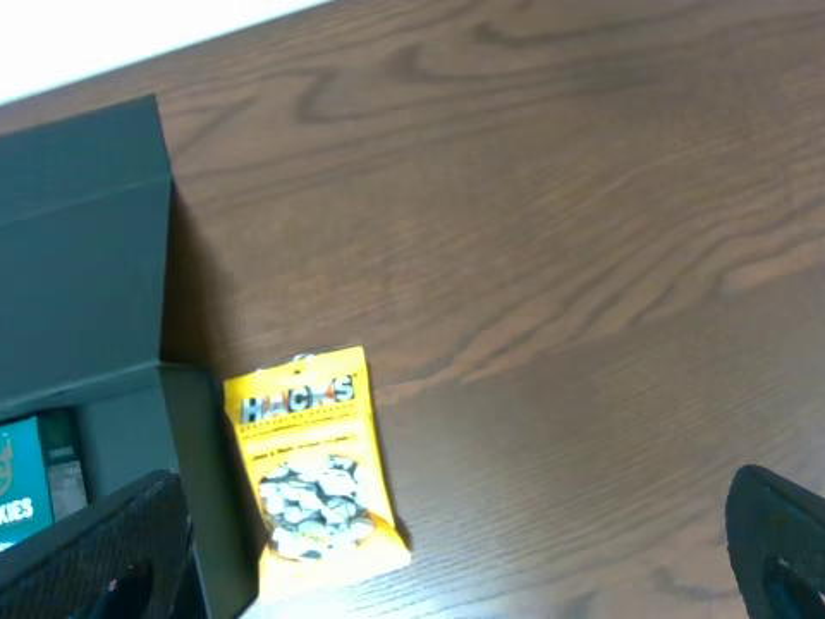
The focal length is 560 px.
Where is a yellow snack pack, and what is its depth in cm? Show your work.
Position in the image: (299, 410)
Opposite edges: (287, 366), (337, 585)
Apparent size = √((337 − 287)² + (585 − 366)²) = 225 px
Actual size ≈ 16.8 cm
Depth = focal length × actual size ÷ apparent size = 560 × 16.8 ÷ 225 = 41.8 cm
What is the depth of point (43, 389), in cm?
36.7
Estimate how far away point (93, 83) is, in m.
0.482
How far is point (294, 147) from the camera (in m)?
0.471
